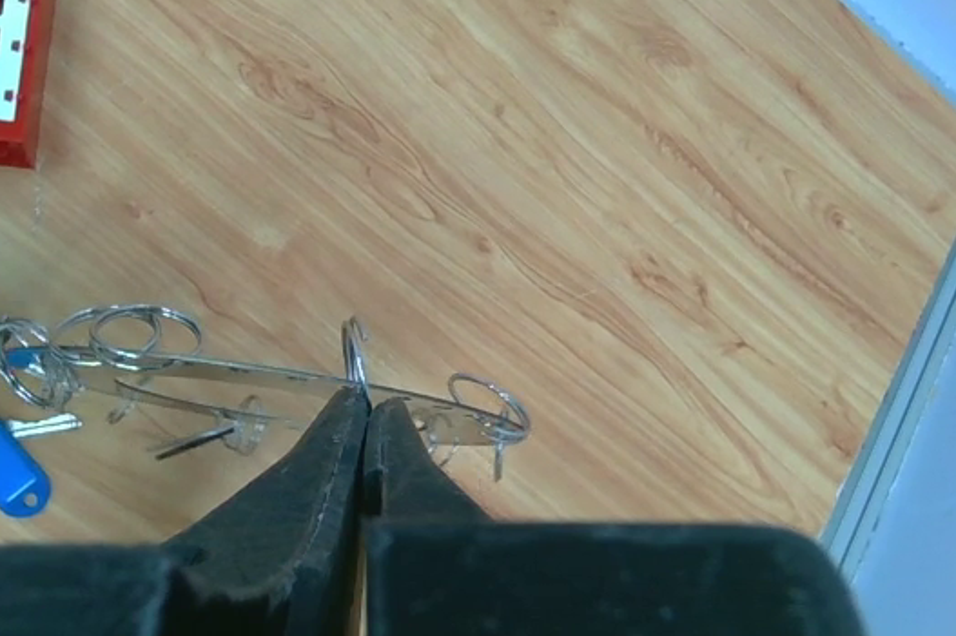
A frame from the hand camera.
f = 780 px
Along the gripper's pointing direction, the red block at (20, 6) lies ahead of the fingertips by 0.248 metres.
